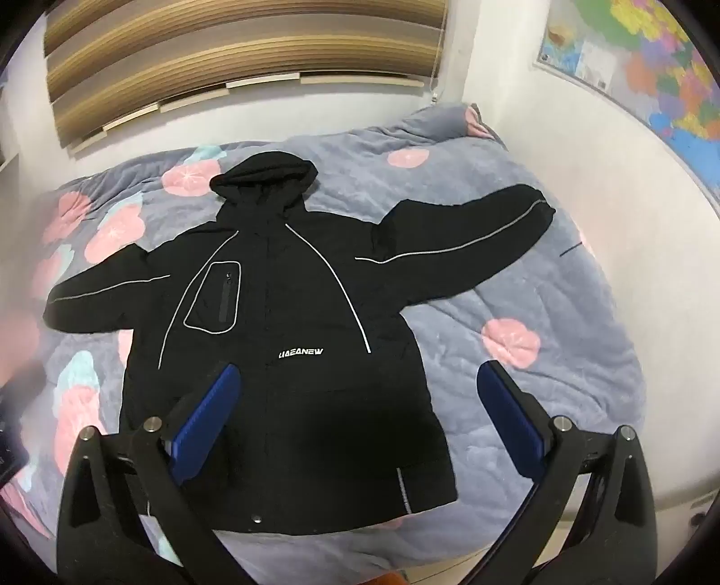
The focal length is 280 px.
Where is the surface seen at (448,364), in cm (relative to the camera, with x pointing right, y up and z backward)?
(16.3, -13.7, -45.5)

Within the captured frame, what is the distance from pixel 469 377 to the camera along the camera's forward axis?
0.436m

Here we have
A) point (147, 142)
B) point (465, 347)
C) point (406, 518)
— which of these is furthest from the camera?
point (147, 142)

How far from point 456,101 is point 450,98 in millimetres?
27

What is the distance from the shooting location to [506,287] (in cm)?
48.7

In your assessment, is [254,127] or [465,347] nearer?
[465,347]

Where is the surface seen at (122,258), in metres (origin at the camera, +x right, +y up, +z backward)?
(-0.618, 0.074, -0.532)

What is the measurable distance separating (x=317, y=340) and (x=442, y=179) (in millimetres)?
531

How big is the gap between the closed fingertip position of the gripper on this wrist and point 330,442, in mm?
303

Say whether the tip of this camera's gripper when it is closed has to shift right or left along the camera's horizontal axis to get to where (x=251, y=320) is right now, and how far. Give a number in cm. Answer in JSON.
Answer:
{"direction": "left", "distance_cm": 19.5}

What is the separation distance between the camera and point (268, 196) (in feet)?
2.130

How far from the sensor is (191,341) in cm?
44.8

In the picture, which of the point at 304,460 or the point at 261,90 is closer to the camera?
the point at 304,460

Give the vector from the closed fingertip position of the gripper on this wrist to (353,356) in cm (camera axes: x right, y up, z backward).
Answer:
(-0.5, -8.0, -32.3)

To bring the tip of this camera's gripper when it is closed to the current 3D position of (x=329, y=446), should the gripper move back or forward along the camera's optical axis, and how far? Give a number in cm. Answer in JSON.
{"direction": "forward", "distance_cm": 22.7}

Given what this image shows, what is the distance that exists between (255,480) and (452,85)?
1179 mm

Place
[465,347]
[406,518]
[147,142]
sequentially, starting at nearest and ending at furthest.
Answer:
[406,518] → [465,347] → [147,142]

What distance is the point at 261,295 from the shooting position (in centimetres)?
51.8

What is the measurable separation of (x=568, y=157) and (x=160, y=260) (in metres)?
1.157

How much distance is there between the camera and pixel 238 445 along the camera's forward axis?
34.5 cm

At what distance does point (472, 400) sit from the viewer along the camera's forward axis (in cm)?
41.0

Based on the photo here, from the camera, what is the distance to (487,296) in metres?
0.492

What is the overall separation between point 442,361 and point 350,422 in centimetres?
19.2

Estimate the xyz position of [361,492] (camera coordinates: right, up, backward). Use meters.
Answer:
(0.007, -0.279, -0.298)

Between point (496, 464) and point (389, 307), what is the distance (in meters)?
0.334

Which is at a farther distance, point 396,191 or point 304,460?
point 396,191

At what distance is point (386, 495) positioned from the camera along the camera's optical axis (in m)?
0.292
